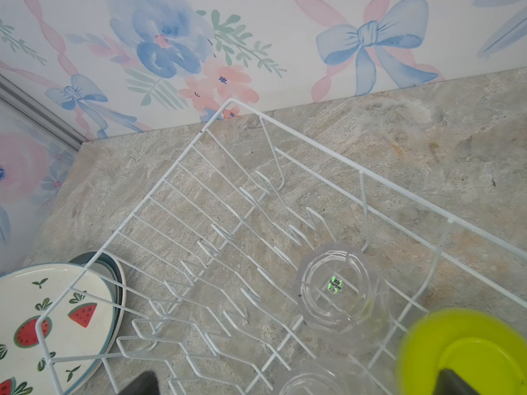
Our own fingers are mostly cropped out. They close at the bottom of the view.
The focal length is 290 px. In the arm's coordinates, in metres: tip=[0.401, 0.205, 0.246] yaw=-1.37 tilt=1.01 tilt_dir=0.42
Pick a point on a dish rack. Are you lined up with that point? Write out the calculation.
Dish rack: pixel (257, 194)
Going straight down, the gripper lands at: (352, 390)
Gap right in the image ≈ -0.136 m
Gap up in the image ≈ 0.247 m
Image right, in the arm's axes = (cos(yaw), sin(yaw)) = (cos(-1.37), sin(-1.37)) = (0.199, -0.980)
Image up, in the arm's axes = (-sin(yaw), cos(yaw)) = (0.980, 0.199)
Move = gap right * image right + gap up * image up = -0.136 * (0.199, -0.980) + 0.247 * (0.980, 0.199) = (0.215, 0.182) m
Goal = tip + move = (0.401, 0.205) + (0.215, 0.182) = (0.616, 0.387) m
Distance to move = sqrt(0.215^2 + 0.182^2) = 0.282 m
Lined up (within 0.02 m)? 0.282 >= 0.02, so no
